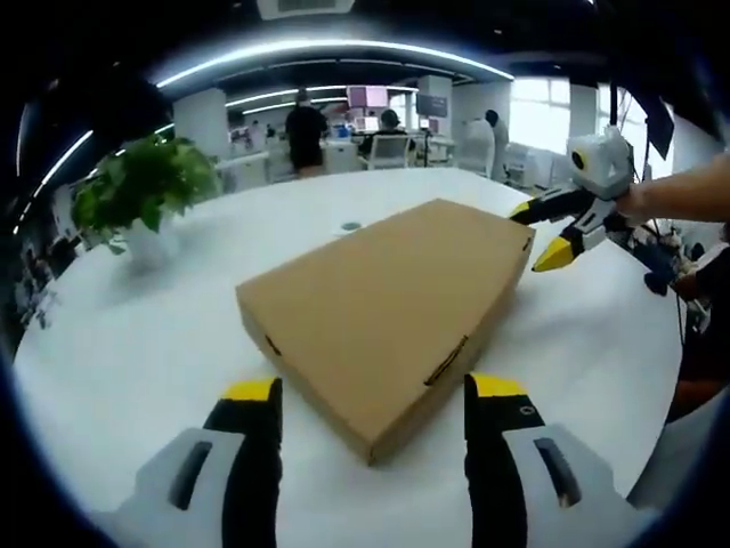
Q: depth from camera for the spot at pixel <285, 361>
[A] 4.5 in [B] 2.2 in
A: [A]
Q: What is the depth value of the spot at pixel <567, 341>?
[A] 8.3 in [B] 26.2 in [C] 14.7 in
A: [A]
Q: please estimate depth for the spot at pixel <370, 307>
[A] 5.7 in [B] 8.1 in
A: [A]
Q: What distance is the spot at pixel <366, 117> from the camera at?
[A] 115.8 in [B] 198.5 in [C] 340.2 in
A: [A]
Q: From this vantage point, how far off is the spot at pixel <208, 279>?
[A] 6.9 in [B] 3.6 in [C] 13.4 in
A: [C]
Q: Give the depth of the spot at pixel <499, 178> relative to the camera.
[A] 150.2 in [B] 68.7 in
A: [A]
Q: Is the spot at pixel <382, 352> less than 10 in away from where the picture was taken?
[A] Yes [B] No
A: [A]
